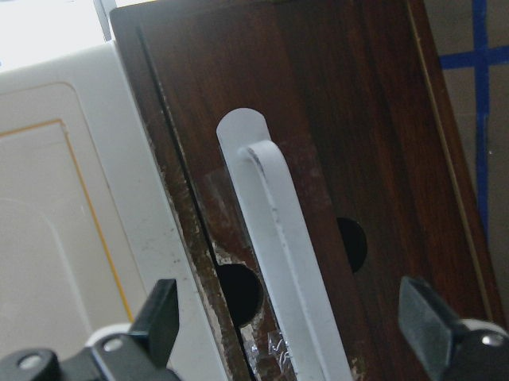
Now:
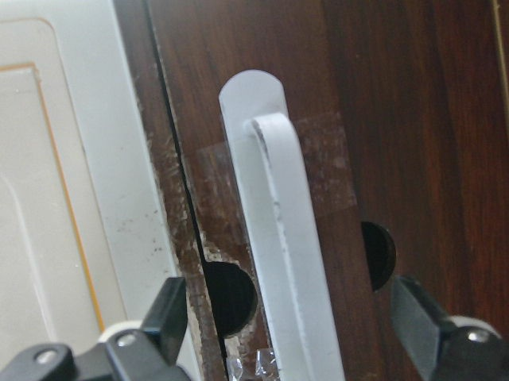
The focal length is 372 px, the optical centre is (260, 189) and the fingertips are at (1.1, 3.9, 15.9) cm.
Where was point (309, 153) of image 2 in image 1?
[291, 168]
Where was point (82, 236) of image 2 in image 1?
[113, 257]
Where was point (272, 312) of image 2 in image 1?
[276, 299]
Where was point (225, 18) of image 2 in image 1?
[214, 70]
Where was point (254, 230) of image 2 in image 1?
[255, 235]
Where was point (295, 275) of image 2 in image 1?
[294, 263]
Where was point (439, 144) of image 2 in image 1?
[388, 149]
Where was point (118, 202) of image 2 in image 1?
[140, 226]
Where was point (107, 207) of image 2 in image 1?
[132, 231]
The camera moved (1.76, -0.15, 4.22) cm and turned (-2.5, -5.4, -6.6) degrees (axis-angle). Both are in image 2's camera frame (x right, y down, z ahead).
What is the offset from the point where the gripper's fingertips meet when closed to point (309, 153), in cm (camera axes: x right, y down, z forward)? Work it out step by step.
In image 1: (291, 168)
Lens distortion: small
With the camera's turn undone = (291, 168) rotated by (2.5, 5.4, 6.6) degrees = (330, 157)
Disparity in x = 330 − 309 = 21 px
Pixels from centre = 330 − 260 = 70 px
Depth = (focal length × move right − pixels from centre × move ahead) / disparity = (372 × 1.76 − 70 × 4.22) / 21 = (654.72 − 295.4) / 21 = 359.32 / 21 = 17.1 cm
Right of the camera = (x − centre x) × depth / focal length = (309 − 260) × 17.1 / 372 = 2.3 cm
Down from the camera = (y − centre y) × depth / focal length = (153 − 189) × 17.1 / 372 = -1.7 cm
From the fingertips = (right, down, depth) − fingertips = (2.3, -1.7, 17.1) − (1.1, 3.9, 15.9) = (1.2, -5.6, 1.2) cm
Between the fingers? no
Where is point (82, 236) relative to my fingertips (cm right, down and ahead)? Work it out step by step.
In image 1: (113, 257)
Lens distortion: small
With the camera's turn undone = (113, 257) rotated by (2.5, 5.4, 6.6) degrees = (147, 224)
Disparity in x = 147 − 82 = 65 px
Pixels from centre = 147 − 260 = -113 px
Depth = (focal length × move right − pixels from centre × move ahead) / disparity = (372 × 1.76 − (-113) × 4.22) / 65 = (654.72 − (-476.86)) / 65 = 1131.58 / 65 = 17.4 cm
Right of the camera = (x − centre x) × depth / focal length = (82 − 260) × 17.4 / 372 = -8.3 cm
Down from the camera = (y − centre y) × depth / focal length = (236 − 189) × 17.4 / 372 = 2.2 cm
From the fingertips = (right, down, depth) − fingertips = (-8.3, 2.2, 17.4) − (1.1, 3.9, 15.9) = (-9.4, -1.7, 1.5) cm
Between the fingers? no
